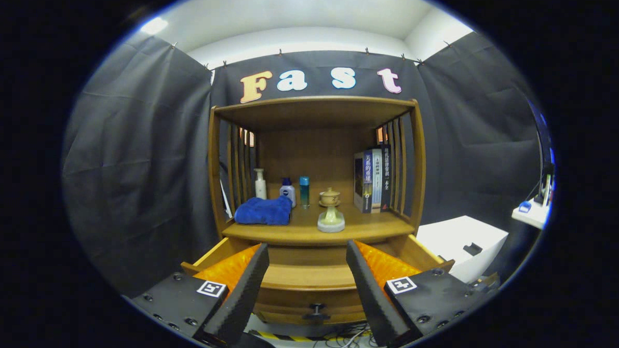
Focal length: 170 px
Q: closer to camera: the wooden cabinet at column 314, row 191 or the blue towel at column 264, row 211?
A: The blue towel.
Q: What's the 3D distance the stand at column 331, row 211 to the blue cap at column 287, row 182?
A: Approx. 28.1 centimeters.
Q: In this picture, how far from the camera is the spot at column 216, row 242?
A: Approx. 109.9 centimeters.
